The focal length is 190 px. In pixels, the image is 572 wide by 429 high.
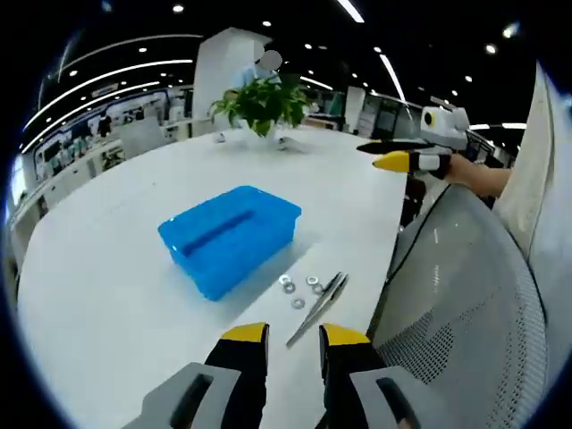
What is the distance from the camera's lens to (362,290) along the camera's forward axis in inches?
9.03

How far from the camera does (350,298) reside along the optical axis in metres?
0.219

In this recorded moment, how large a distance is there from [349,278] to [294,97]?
0.667 meters

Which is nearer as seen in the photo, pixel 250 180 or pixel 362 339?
pixel 362 339

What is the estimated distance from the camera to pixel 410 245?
289 millimetres

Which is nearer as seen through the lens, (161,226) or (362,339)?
(362,339)

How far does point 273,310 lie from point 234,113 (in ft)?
2.317

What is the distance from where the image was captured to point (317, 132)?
1.285 m

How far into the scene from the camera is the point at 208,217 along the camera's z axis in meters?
0.265

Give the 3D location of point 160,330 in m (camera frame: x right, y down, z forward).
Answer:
(-0.152, 0.108, 0.149)

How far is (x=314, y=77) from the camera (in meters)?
3.655

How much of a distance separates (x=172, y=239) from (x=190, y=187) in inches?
9.59

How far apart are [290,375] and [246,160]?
61.4 centimetres

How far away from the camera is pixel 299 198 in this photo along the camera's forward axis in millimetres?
405

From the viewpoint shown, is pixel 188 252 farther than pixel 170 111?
No

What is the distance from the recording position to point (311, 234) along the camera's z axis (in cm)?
31.1

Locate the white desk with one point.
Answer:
(117, 296)

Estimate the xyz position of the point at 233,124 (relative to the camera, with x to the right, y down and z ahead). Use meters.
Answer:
(-0.261, -0.452, 0.661)
